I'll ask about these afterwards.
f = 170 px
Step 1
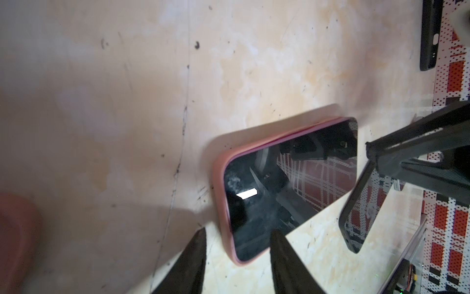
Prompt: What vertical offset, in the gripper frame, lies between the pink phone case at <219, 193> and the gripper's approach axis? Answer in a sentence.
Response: In the end effector frame, the vertical misalignment between the approach axis and the pink phone case at <219, 193> is 0.02 m up.

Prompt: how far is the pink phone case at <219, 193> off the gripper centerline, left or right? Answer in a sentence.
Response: The horizontal offset in the image from the tool tip to the pink phone case at <219, 193> is 0.01 m to the left.

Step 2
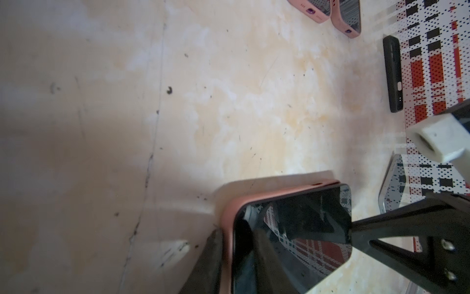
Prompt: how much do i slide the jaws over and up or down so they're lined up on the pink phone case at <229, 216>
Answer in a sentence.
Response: Lining the jaws up with the pink phone case at <229, 216> requires a translation of 0.00 m to the left and 0.01 m up.

